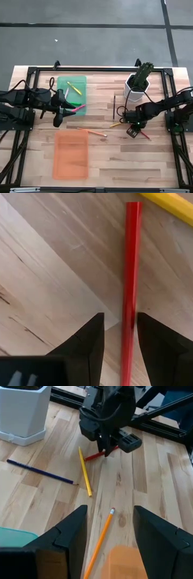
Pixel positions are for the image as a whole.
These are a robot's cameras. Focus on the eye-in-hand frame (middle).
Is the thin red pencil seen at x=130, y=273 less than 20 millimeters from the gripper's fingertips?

No.

